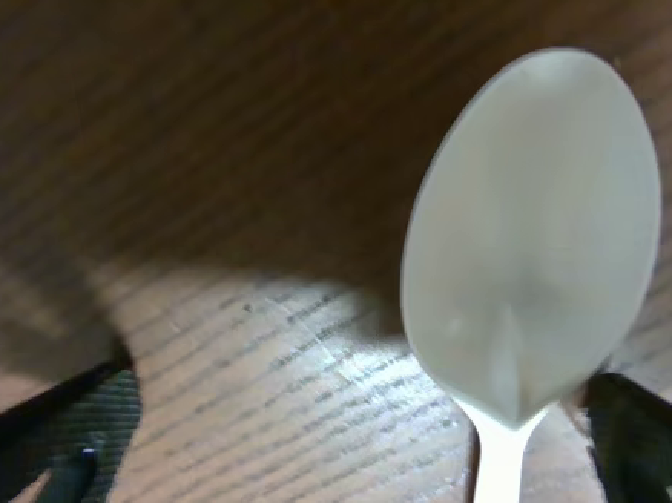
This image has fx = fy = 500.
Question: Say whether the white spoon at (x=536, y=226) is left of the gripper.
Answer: no

